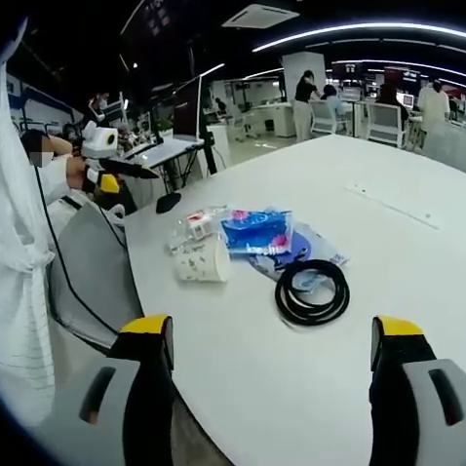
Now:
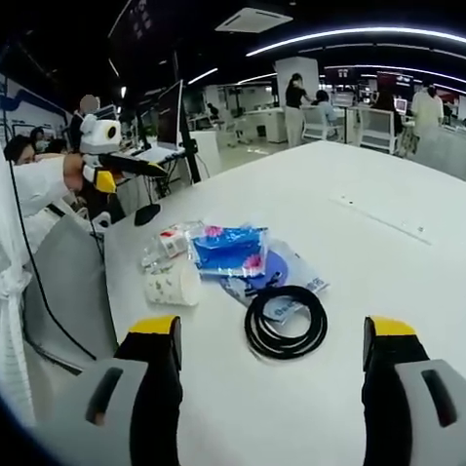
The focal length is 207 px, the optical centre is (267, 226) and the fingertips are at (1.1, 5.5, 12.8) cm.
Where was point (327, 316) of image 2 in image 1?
[349, 287]
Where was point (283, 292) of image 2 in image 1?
[309, 266]
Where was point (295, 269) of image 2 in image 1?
[318, 247]
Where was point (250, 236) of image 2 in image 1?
[276, 217]
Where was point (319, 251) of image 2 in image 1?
[337, 232]
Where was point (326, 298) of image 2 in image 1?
[347, 272]
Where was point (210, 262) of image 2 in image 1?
[238, 242]
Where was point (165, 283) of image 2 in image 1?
[199, 260]
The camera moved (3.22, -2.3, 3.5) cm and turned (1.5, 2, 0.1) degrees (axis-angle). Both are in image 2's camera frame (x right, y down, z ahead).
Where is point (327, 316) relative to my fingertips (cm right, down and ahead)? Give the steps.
In image 1: (349, 287)
Lens distortion: too large to triangulate
Depth ≈ 26.4 cm
Right of the camera ≈ 8.4 cm
Down from the camera ≈ 12.6 cm
Offset = (right, down, depth) - fingertips = (8.4, 12.6, 26.4) - (1.1, 5.5, 12.8) = (7.3, 7.1, 13.6) cm
Between the fingers? no
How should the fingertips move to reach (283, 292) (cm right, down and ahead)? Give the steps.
In image 1: (309, 266)
Lens distortion: too large to triangulate
Depth ≈ 27.9 cm
Right of the camera ≈ 2.2 cm
Down from the camera ≈ 9.3 cm
Offset = (right, down, depth) - fingertips = (2.2, 9.3, 27.9) - (1.1, 5.5, 12.8) = (1.1, 3.8, 15.1) cm
Between the fingers? no
